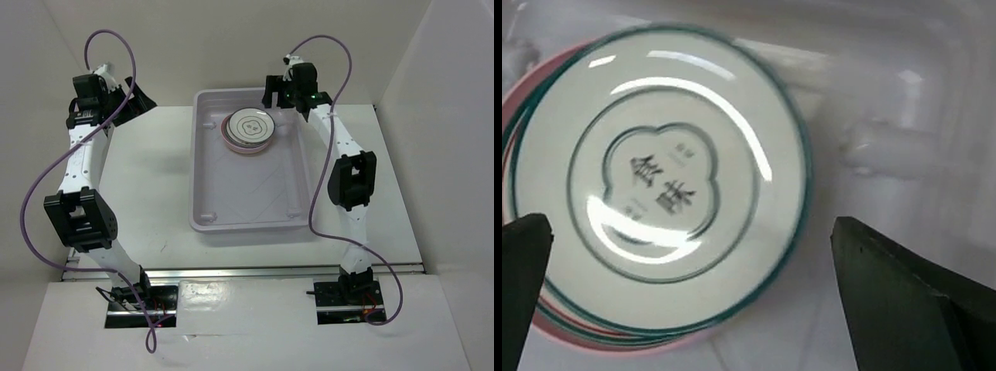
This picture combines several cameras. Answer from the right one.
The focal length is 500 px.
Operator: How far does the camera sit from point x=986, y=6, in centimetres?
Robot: 22.2 centimetres
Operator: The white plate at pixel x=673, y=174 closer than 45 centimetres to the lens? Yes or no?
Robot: yes
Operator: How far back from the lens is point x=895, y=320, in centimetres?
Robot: 10.4 centimetres
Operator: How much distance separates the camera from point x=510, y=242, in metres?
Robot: 0.117 metres
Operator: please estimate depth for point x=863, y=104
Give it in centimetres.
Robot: 31.9 centimetres
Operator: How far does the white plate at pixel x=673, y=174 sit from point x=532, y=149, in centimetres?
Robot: 9.3 centimetres
